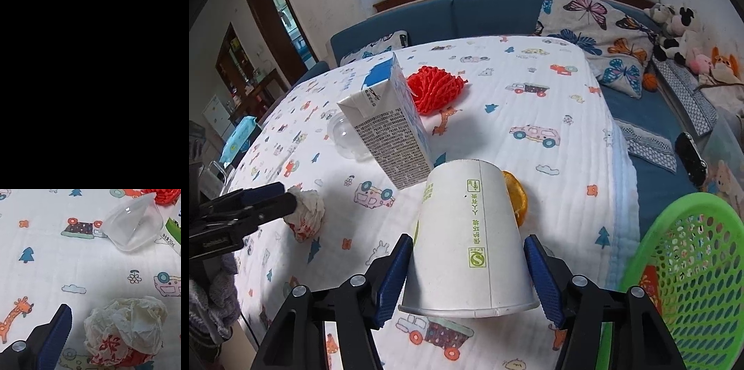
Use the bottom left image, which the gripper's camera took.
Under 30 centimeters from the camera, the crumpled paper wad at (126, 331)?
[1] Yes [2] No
1
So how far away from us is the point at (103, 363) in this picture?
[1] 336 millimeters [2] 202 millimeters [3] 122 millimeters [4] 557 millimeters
3
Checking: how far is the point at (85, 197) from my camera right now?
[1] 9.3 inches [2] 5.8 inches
1
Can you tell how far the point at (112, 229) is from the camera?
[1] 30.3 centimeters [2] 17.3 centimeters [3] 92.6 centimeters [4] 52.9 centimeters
2
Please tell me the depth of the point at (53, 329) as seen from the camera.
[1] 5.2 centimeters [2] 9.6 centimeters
2
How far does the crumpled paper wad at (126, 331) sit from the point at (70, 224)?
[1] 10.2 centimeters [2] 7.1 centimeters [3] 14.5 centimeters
3
